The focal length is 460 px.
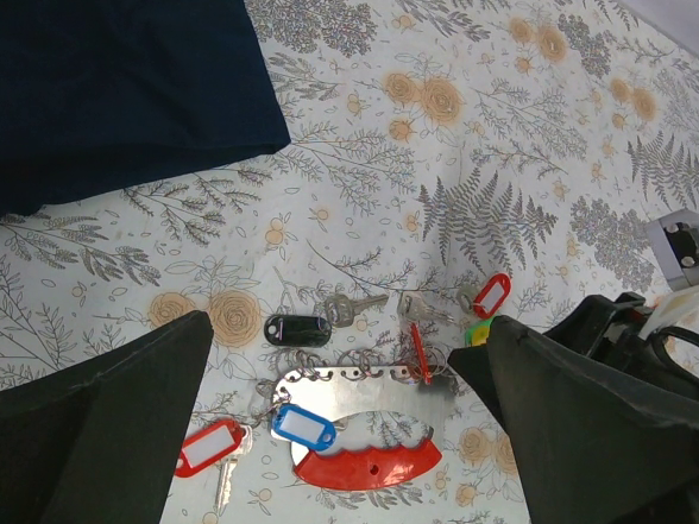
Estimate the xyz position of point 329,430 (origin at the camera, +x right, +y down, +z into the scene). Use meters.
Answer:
(-0.014, 0.119, 0.324)

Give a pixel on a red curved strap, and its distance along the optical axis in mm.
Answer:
[364,462], 333 mm

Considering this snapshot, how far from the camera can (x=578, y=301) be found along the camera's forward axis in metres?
0.445

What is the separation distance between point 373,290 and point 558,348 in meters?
0.253

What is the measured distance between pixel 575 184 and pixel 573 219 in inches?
1.49

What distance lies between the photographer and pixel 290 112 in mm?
356

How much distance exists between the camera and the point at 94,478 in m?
0.085

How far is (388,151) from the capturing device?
1.263 feet

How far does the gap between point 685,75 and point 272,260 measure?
0.586m

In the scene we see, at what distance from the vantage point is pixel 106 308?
289 mm

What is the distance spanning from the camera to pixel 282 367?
32.5 centimetres

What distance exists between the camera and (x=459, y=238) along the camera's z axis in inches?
15.77

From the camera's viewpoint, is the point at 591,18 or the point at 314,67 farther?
the point at 591,18

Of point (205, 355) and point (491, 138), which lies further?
point (491, 138)

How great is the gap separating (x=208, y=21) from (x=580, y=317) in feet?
0.984

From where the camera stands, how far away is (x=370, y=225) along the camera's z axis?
1.210 ft

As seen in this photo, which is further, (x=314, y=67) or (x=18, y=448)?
(x=314, y=67)

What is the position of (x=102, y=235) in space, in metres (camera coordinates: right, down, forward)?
(-0.157, -0.017, 0.294)
